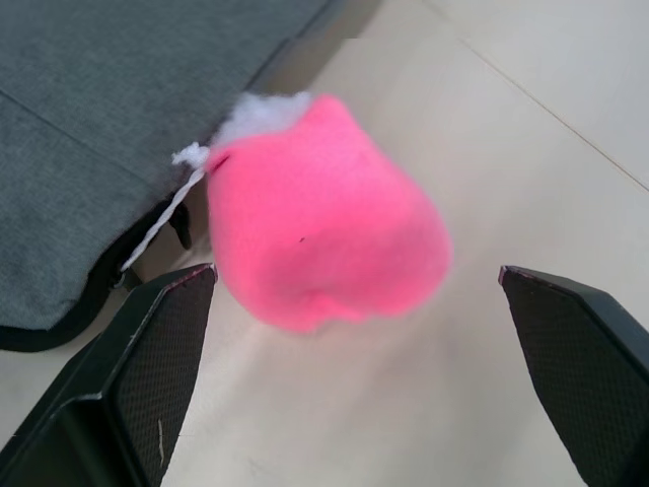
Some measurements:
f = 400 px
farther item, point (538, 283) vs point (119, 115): point (119, 115)
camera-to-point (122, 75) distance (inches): 5.5
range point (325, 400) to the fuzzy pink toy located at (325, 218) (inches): 2.9
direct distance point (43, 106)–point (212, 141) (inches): 2.3
